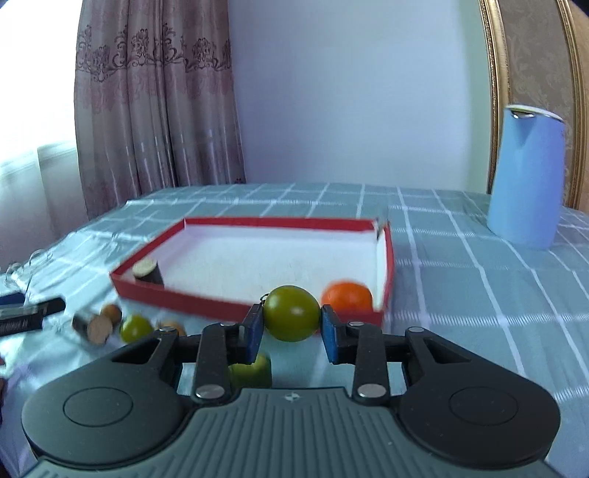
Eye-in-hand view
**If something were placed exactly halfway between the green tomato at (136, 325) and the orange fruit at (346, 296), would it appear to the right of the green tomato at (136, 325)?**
yes

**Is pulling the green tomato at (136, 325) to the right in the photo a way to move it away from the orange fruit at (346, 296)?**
no

